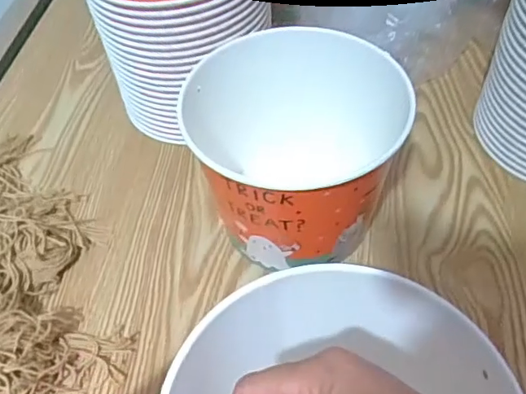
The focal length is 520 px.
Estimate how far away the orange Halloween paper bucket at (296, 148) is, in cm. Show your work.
Edges: (285, 27), (285, 269)
Real size ≈ 19.1 cm
Apparent size = 269 - 27 = 242 px
Distance = focal length * real size / apparent size = 520 * 19.1 / 242 = 41.0 cm
